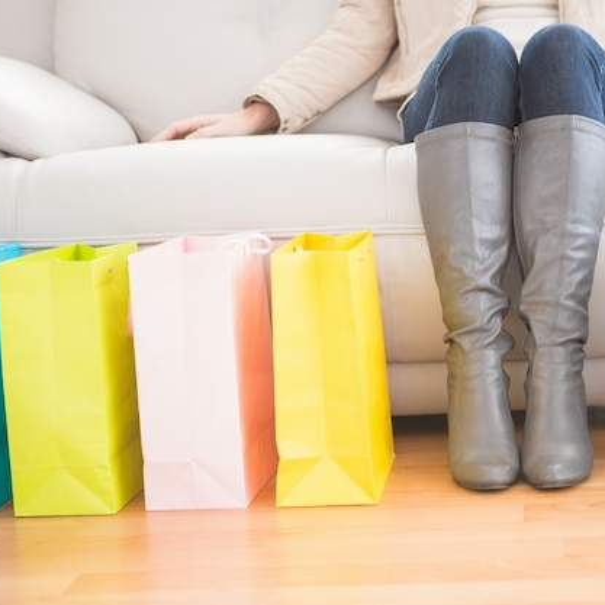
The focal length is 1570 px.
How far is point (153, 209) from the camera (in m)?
1.913
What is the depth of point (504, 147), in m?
1.811
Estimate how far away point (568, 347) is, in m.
1.791
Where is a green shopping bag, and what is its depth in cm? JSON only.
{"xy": [70, 380], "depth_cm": 173.9}
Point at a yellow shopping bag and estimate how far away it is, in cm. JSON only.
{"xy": [330, 372], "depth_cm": 172.6}
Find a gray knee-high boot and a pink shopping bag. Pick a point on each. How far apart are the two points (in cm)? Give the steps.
Gray knee-high boot: pixel (557, 285), depth ≈ 177.7 cm
Pink shopping bag: pixel (205, 370), depth ≈ 172.9 cm
Gap across the image ≈ 40.4 cm
Depth gap = 177.7 - 172.9 = 4.8 cm
Total distance = √(gap across the image² + depth gap²) = √(40.4² + 4.8²) = 40.7 cm
